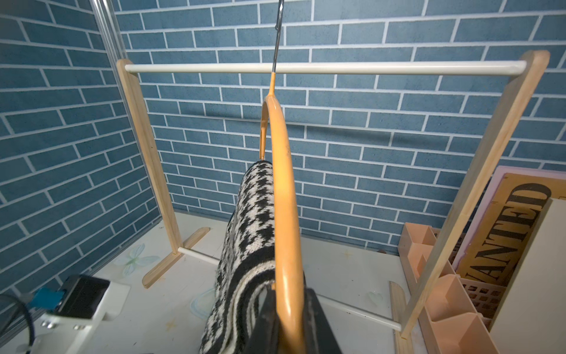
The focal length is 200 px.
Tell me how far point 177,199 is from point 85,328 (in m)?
0.69

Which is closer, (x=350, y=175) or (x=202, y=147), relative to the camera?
(x=350, y=175)

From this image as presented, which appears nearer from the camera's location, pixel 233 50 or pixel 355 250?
pixel 233 50

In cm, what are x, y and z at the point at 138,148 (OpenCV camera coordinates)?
(-50.9, -11.4, 68.6)

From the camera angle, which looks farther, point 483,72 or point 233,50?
point 233,50

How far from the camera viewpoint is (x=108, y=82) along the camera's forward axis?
588 millimetres

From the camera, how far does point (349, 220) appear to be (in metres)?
0.64

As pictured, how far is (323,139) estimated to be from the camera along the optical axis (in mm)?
552

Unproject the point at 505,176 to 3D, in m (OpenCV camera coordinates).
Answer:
(0.401, -0.014, 0.362)

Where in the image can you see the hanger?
(283, 183)

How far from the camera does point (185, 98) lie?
0.62 meters

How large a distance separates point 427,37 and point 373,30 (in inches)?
4.28

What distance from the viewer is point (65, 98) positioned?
50.1 cm

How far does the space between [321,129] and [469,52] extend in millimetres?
330

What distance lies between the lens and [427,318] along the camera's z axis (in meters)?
0.40

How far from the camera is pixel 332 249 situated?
24.68 inches

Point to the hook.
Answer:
[276,46]

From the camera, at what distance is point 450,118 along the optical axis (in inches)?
18.00

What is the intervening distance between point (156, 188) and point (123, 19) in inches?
18.53
